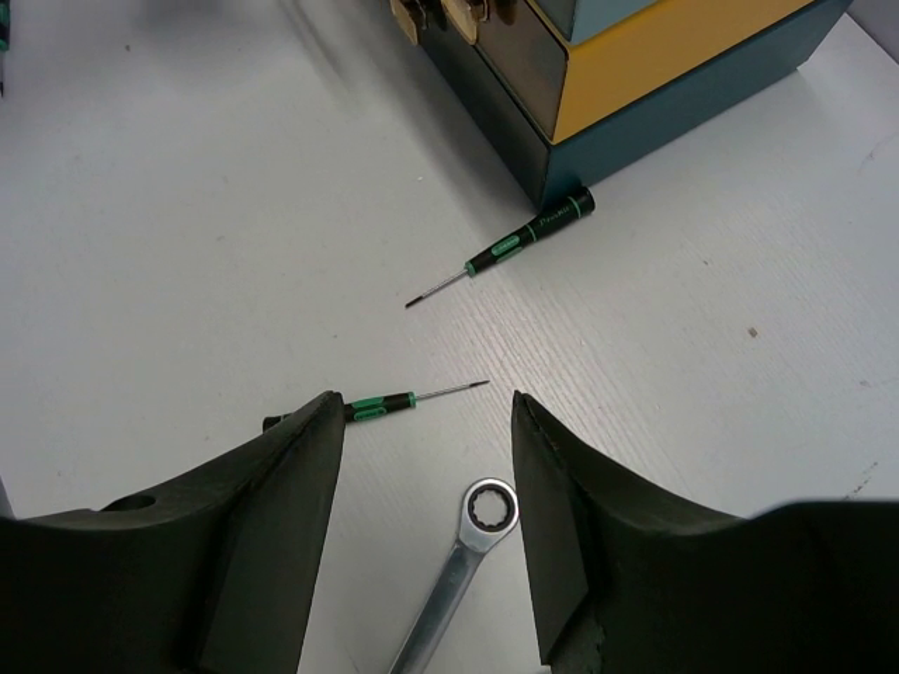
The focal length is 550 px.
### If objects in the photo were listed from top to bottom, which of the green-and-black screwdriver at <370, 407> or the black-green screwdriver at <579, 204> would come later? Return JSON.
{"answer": "the green-and-black screwdriver"}

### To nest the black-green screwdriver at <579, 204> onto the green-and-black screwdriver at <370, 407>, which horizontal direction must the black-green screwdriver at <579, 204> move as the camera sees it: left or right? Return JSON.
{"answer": "left"}

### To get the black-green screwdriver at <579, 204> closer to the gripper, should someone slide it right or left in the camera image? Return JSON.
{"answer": "left"}

